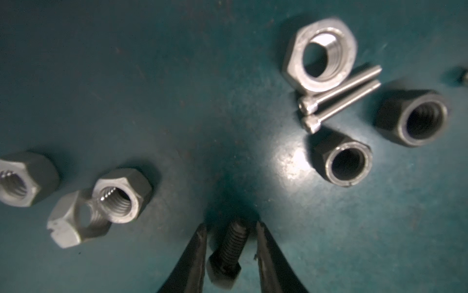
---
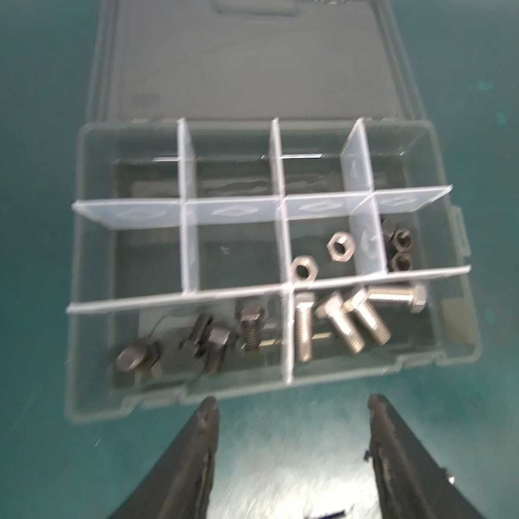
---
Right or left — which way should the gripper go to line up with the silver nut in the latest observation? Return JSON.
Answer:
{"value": "right"}
